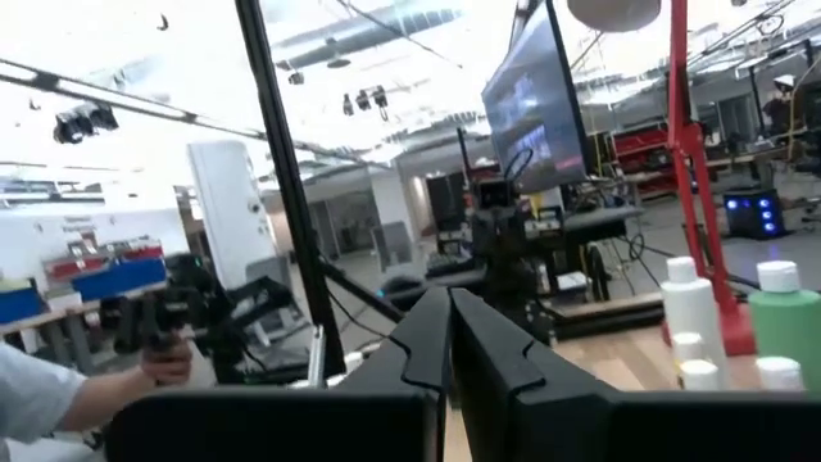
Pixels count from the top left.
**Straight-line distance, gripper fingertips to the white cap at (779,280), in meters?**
0.408 m

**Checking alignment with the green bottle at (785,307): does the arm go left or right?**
right

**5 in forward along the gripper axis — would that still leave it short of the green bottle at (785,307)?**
yes

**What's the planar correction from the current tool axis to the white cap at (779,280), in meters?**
0.315 m to the right / 0.112 m down

